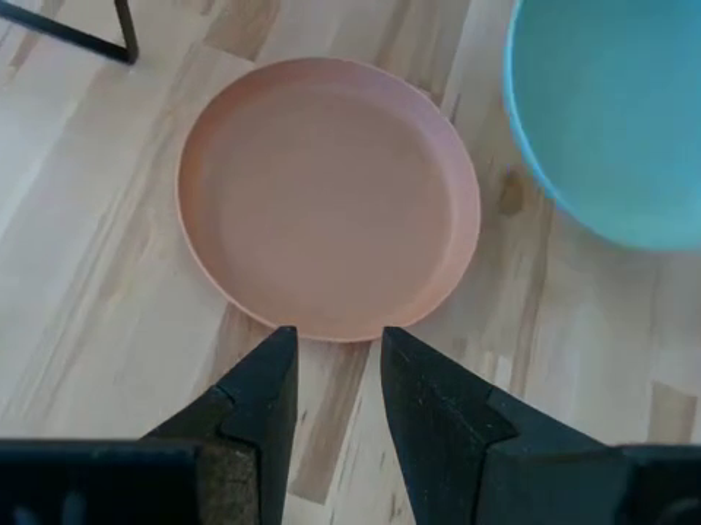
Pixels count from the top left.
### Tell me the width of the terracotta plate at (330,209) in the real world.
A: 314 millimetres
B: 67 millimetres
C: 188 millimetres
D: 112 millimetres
C

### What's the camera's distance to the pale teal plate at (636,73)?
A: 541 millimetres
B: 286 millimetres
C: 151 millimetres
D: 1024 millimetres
B

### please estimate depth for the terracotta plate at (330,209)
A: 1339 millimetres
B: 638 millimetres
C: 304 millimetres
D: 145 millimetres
C

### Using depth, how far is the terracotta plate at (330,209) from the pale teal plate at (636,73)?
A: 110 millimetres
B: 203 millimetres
B

